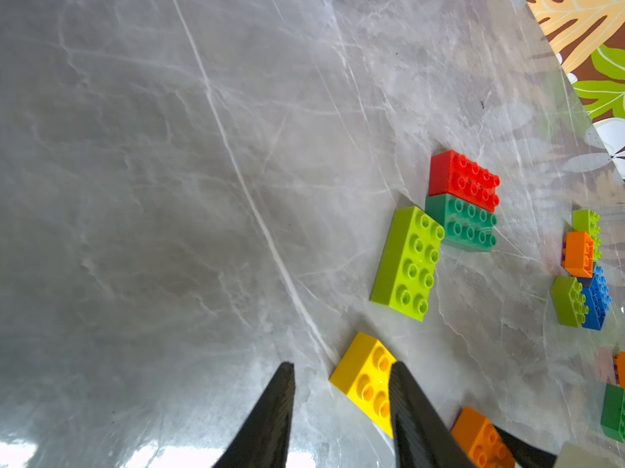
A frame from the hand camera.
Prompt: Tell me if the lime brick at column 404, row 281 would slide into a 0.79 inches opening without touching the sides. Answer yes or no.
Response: no

